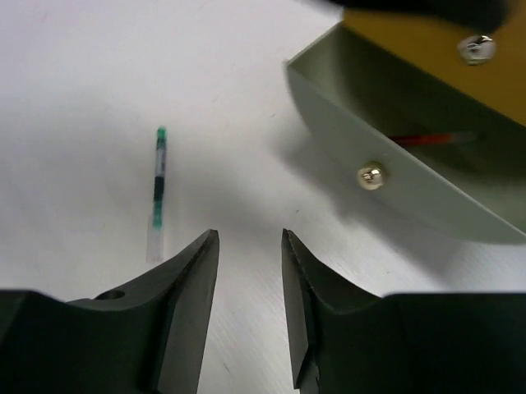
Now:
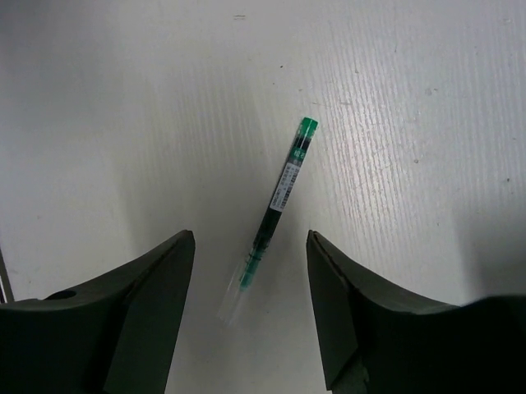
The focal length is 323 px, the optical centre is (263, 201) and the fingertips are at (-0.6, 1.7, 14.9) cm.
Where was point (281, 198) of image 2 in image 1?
[159, 168]
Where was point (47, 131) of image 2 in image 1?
out of view
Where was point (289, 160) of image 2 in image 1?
[157, 149]
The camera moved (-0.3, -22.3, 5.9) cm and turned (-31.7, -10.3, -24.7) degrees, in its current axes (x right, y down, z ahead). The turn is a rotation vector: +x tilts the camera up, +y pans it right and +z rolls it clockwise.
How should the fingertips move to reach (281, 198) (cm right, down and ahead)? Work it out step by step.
Same point in image 1: (159, 168)
Lens distortion: small
Corrected for the turn = (159, 168) rotated by (31.7, 10.3, 24.7) degrees = (273, -78)
Disparity in y = -78 - 198 = -276 px
Pixels from centre = -78 - 201 = -279 px
Depth = (focal length · move down - pixels from centre · move ahead) / disparity = (323 · (-22.3) - (-279) · 5.9) / (-276) = (-7202.9 - (-1646.1)) / (-276) = -5556.8 / (-276) = 20.1 cm
Right of the camera = (x - centre x) · depth / focal length = (281 - 263) · 20.1 / 323 = 1.1 cm
Down from the camera = (y - centre y) · depth / focal length = (198 - 201) · 20.1 / 323 = -0.2 cm
Offset = (right, down, depth) - fingertips = (1.1, -0.2, 20.1) - (-0.6, 1.7, 14.9) = (1.7, -1.9, 5.2) cm
Between the fingers? no
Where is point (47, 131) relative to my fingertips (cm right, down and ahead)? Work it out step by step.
Same point in image 1: out of view, so can't triangulate
Depth by eye ≈ 21.7 cm
Right of the camera ≈ -14.7 cm
Down from the camera ≈ -4.8 cm
Offset = (right, down, depth) - fingertips = (-14.7, -4.8, 21.7) - (-0.6, 1.7, 14.9) = (-14.1, -6.5, 6.8) cm
Between the fingers? no
